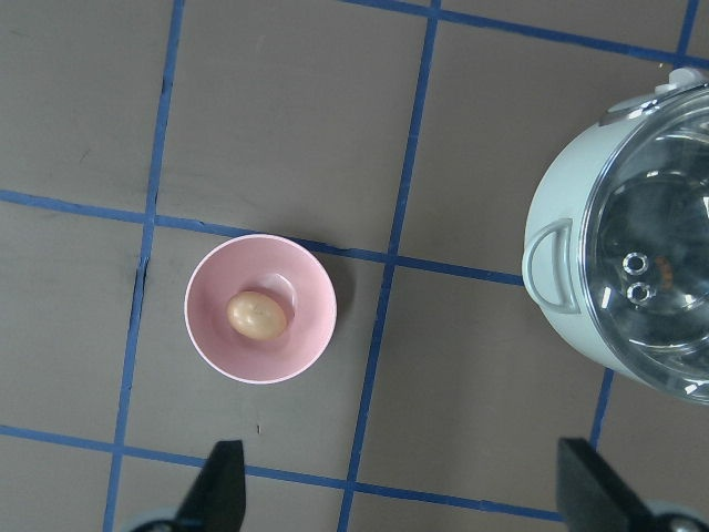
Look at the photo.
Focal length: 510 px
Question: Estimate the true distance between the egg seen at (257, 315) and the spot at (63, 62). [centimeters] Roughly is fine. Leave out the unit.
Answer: 31

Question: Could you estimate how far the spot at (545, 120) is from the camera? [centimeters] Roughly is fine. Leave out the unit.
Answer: 50

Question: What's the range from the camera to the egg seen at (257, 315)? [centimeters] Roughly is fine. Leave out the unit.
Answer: 48

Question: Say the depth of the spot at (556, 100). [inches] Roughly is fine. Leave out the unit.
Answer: 20

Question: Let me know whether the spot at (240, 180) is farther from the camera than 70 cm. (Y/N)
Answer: N.

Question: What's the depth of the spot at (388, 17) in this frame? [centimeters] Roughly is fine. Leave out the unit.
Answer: 49

